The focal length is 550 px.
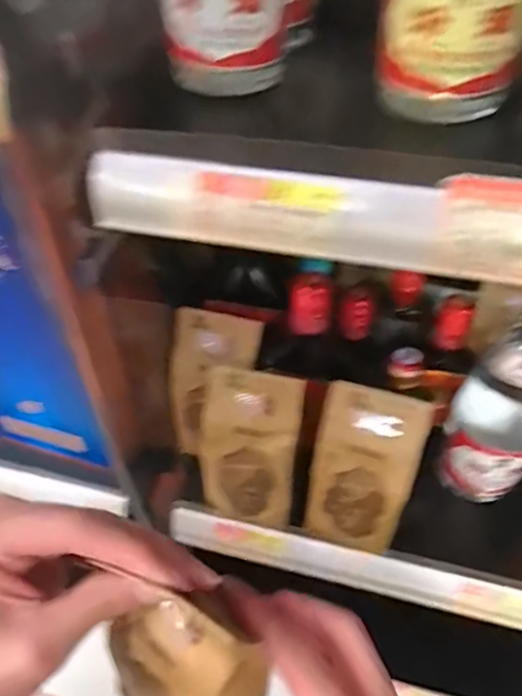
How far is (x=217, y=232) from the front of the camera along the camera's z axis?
0.829 ft

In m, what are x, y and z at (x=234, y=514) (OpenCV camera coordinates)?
(-0.022, 0.140, 0.463)

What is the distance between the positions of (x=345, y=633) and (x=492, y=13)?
0.967ft

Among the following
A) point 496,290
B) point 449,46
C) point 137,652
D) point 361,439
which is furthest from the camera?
point 496,290

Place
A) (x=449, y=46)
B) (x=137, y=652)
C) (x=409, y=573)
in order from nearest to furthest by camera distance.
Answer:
(x=137, y=652) → (x=449, y=46) → (x=409, y=573)

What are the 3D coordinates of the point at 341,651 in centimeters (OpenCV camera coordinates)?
(3.7, 13.8, 25.1)

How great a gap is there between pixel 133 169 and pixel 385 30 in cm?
15.2

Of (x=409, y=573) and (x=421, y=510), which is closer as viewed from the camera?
(x=409, y=573)

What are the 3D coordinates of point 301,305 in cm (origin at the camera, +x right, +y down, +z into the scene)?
(2.8, -3.0, 39.5)

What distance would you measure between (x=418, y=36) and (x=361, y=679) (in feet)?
0.986

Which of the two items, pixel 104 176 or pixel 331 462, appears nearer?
pixel 104 176

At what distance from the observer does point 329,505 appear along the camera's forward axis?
1.439 feet

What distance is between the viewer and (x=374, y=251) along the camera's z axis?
24.0 cm

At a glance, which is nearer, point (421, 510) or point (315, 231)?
point (315, 231)

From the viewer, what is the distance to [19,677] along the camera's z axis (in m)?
0.215

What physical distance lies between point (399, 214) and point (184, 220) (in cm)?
9.6

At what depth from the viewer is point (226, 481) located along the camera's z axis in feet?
1.448

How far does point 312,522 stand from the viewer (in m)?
0.458

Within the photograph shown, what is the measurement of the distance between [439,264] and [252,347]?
0.227 metres

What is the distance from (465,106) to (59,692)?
71.2cm

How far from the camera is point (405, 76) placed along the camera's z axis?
0.284 metres

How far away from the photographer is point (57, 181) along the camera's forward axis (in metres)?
0.278

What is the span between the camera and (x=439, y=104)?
0.289 m
